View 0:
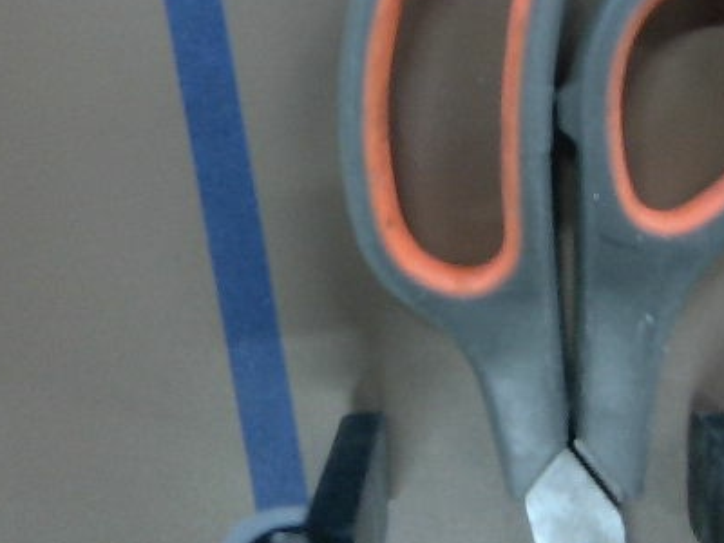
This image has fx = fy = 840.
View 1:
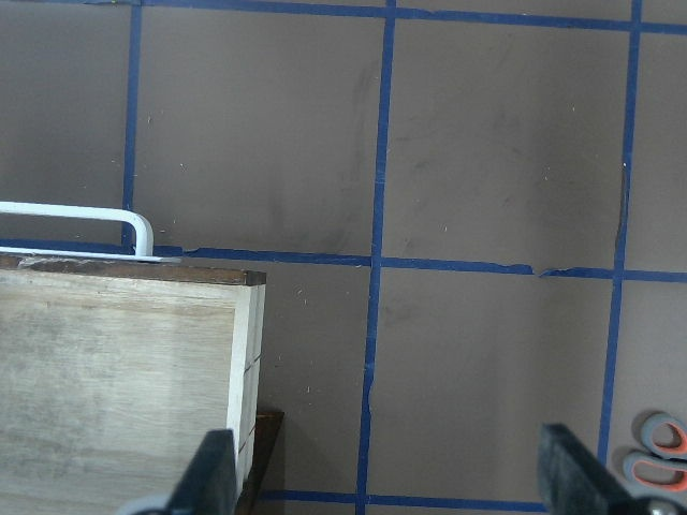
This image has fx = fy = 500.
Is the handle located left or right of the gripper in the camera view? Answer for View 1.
left
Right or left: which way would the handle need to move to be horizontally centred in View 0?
left
